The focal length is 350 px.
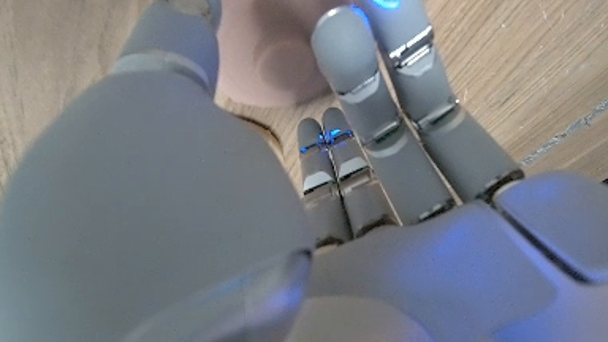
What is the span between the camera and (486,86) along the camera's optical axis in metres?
0.239

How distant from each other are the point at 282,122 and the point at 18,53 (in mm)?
125

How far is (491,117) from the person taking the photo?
0.278 meters

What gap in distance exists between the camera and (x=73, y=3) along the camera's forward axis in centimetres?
14.0

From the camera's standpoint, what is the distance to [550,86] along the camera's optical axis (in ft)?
0.843

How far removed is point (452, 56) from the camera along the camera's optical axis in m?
0.206

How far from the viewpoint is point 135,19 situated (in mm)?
149

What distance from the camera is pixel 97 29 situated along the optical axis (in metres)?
0.150

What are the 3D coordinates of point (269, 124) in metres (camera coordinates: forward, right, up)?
(0.221, -0.020, 0.027)

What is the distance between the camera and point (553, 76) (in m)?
0.247

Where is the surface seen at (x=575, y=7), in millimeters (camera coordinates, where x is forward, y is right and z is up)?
(193, 165, 91)

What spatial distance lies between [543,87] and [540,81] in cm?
1.2

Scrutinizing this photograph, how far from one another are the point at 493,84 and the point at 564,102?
10.0cm
